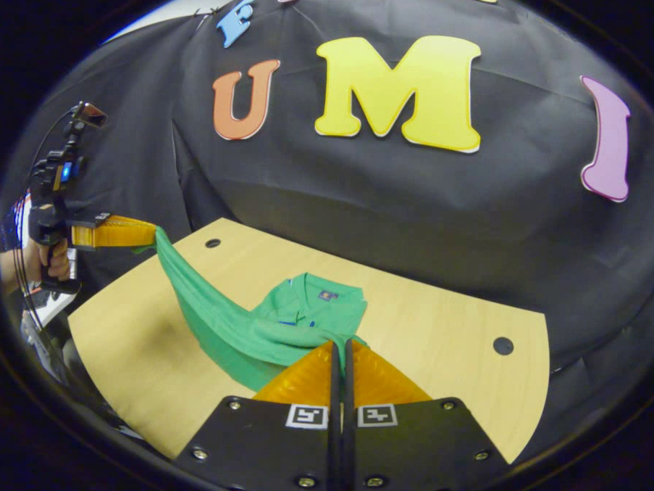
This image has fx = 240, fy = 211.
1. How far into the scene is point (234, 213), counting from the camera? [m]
0.79m.
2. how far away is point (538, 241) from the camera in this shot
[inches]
13in.
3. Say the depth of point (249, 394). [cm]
28cm.
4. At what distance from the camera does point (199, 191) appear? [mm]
830mm.
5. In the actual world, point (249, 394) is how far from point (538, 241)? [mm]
626mm.
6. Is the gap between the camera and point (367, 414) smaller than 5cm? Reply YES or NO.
NO.
